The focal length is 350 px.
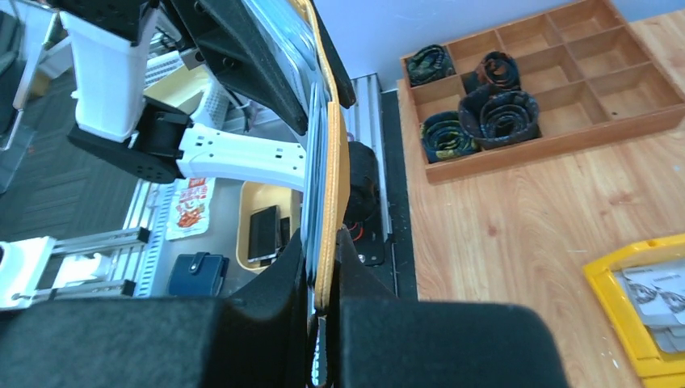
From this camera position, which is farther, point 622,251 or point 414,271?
point 414,271

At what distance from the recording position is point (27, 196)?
8.092 ft

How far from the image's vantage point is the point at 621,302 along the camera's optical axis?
374 millimetres

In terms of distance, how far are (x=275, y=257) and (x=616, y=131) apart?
53.5cm

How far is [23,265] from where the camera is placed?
2.406 ft

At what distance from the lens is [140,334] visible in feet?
0.104

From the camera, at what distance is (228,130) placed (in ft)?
2.591

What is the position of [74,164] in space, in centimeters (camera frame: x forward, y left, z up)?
(245.6, 188.9, 19.6)

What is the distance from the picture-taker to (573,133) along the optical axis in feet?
1.562

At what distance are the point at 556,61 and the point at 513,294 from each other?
397 millimetres

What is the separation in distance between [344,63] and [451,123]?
0.896ft

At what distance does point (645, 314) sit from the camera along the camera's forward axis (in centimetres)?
37.5

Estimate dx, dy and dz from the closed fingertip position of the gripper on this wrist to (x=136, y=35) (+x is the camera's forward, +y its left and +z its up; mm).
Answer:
(120, 152, 141)

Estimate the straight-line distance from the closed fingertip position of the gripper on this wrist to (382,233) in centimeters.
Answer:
40.8

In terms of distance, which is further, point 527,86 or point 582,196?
point 527,86

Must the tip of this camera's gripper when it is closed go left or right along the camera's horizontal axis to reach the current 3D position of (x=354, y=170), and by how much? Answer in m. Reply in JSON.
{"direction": "right", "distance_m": 0.026}

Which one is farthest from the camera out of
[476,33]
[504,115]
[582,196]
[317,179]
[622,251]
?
[476,33]

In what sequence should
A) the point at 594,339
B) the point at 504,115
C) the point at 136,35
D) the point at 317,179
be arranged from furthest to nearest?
the point at 504,115, the point at 594,339, the point at 136,35, the point at 317,179

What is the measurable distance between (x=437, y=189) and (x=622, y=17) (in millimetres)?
398

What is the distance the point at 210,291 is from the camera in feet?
1.897

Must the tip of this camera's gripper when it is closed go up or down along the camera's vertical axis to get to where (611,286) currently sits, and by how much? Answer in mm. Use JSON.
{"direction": "down", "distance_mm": 86}

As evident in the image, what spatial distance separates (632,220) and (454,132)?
25.7 centimetres

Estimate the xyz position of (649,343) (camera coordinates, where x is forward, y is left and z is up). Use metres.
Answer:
(0.350, -0.315, -0.154)

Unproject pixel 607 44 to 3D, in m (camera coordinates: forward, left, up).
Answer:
(0.552, -0.430, 0.237)

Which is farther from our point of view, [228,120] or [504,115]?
[228,120]

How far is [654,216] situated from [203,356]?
0.579 metres

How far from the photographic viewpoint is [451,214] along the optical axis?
530 millimetres
